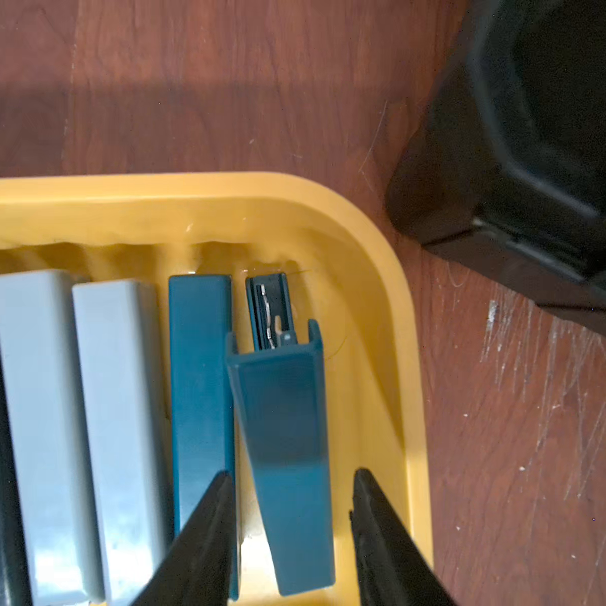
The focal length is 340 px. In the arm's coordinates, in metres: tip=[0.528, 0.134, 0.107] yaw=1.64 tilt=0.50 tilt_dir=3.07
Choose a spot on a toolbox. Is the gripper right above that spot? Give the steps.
Toolbox: at (284, 446)
Going straight down, the gripper lands at: (295, 454)
Offset right in the image ≈ -0.004 m
Offset up in the image ≈ 0.003 m
Image right, in the arm's axes = (cos(yaw), sin(yaw)) = (cos(1.64), sin(1.64)) = (-0.069, 0.998)
Image up, in the arm's axes = (-sin(yaw), cos(yaw)) = (-0.998, -0.069)
Move = offset right * image right + offset up * image up = -0.004 * (-0.069, 0.998) + 0.003 * (-0.998, -0.069) = (-0.003, -0.004) m
Target = tip + move = (0.528, 0.134) + (-0.003, -0.004) = (0.525, 0.130) m
Distance to move = sqrt((-0.003)^2 + (-0.004)^2) = 0.005 m
Lined up (within 0.02 m)? 0.005 < 0.02, so yes
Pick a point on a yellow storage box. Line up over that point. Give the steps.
Yellow storage box: at (142, 200)
Going straight down, the gripper lands at: (295, 454)
Offset right in the image ≈ -0.051 m
Offset up in the image ≈ 0.082 m
Image right, in the arm's axes = (cos(yaw), sin(yaw)) = (cos(1.64), sin(1.64)) = (-0.069, 0.998)
Image up, in the arm's axes = (-sin(yaw), cos(yaw)) = (-0.998, -0.069)
Move = offset right * image right + offset up * image up = -0.051 * (-0.069, 0.998) + 0.082 * (-0.998, -0.069) = (-0.078, -0.057) m
Target = tip + move = (0.528, 0.134) + (-0.078, -0.057) = (0.450, 0.077) m
Distance to move = sqrt((-0.078)^2 + (-0.057)^2) = 0.097 m
Lined up to begin with (within 0.02 m)? 0.097 >= 0.02, so no
